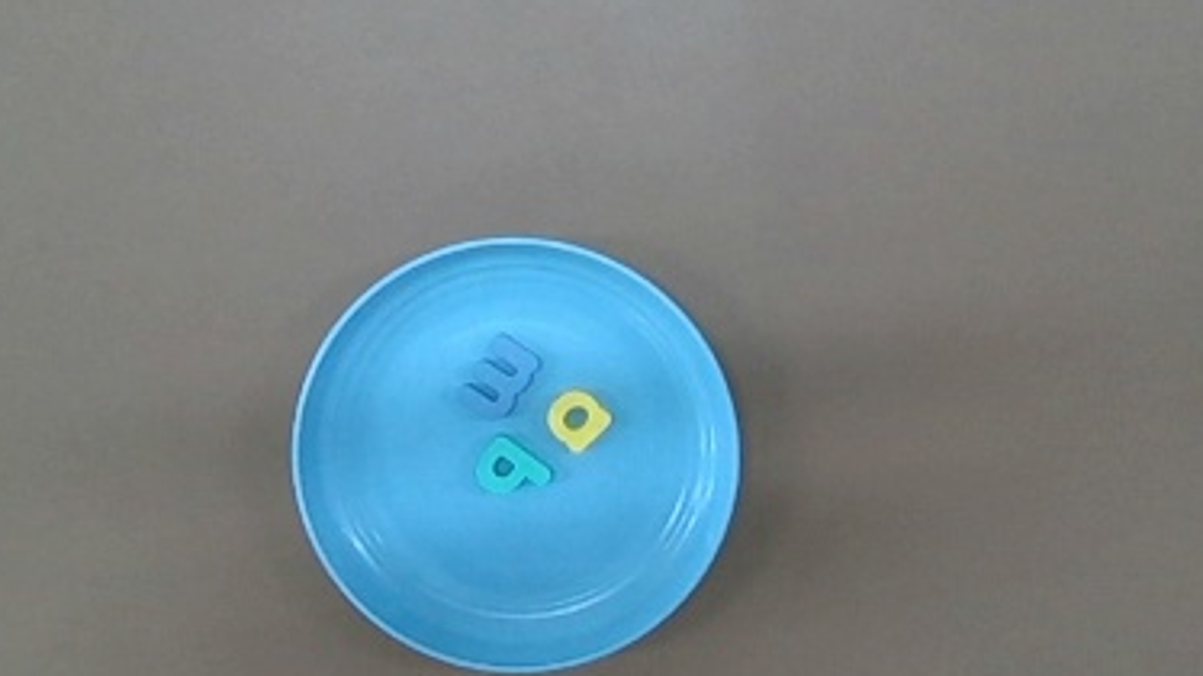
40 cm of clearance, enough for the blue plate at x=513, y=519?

yes

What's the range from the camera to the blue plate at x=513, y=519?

57.2 cm

